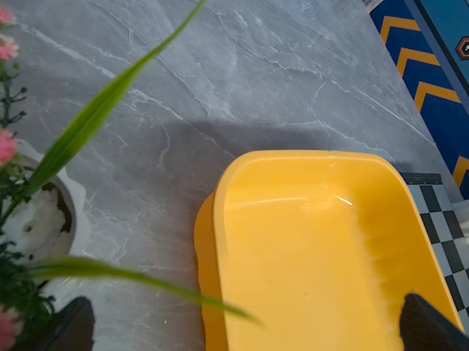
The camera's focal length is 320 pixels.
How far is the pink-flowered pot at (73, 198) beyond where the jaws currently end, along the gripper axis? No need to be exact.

0.06 m.

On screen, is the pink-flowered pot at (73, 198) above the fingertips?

Yes.

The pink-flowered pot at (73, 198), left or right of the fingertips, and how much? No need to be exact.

0.09 m to the left.

